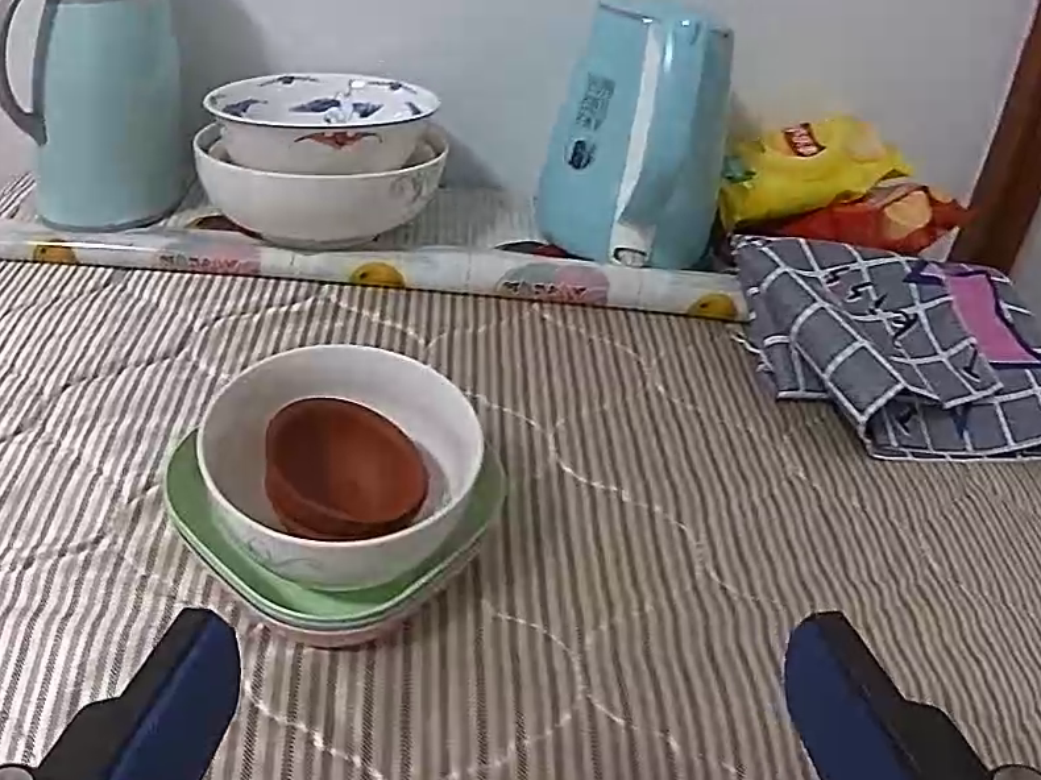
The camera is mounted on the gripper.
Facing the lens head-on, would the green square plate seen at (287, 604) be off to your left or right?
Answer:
right
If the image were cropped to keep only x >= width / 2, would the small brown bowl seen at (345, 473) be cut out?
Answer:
yes
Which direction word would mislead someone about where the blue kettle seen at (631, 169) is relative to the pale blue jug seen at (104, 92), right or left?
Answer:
left
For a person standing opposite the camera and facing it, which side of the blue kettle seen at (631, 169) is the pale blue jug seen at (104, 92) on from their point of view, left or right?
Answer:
right
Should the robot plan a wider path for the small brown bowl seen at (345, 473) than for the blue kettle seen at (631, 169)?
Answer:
no
